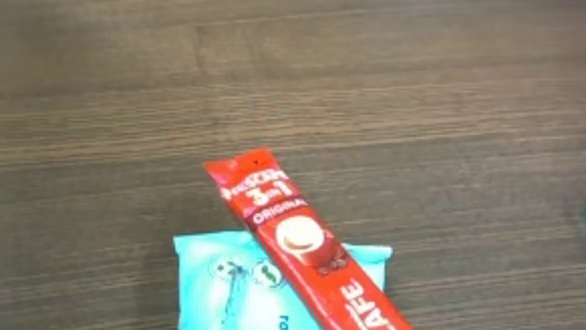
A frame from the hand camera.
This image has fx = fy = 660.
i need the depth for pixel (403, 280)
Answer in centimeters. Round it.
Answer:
Estimated at 29 cm.
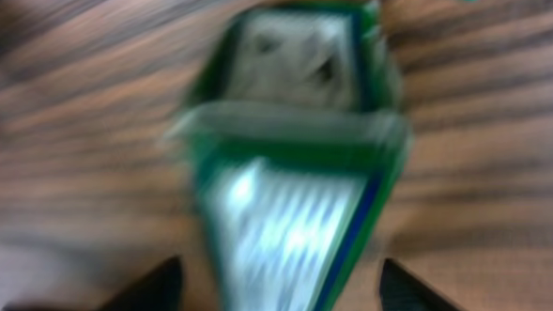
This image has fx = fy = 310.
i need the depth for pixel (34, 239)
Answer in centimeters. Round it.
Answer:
Estimated at 16 cm.
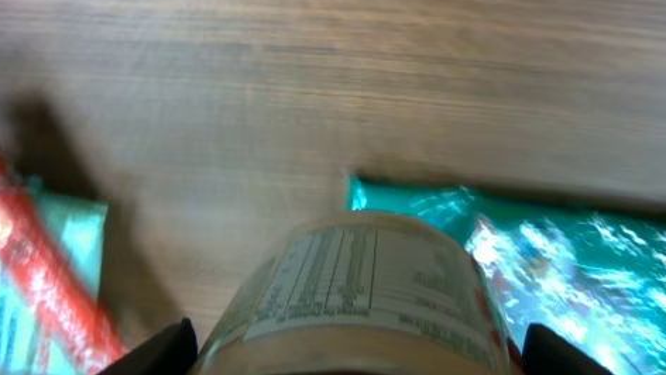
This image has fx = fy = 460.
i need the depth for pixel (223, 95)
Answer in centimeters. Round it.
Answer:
Estimated at 19 cm.
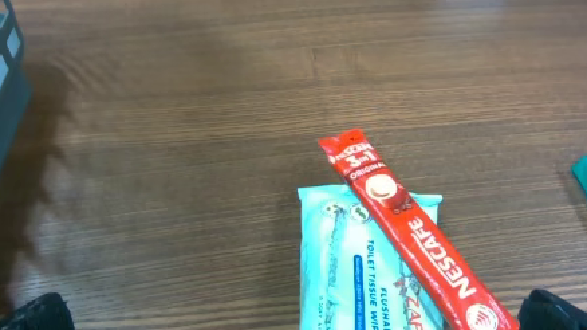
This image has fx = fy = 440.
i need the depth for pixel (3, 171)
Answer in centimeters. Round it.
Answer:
Estimated at 29 cm.
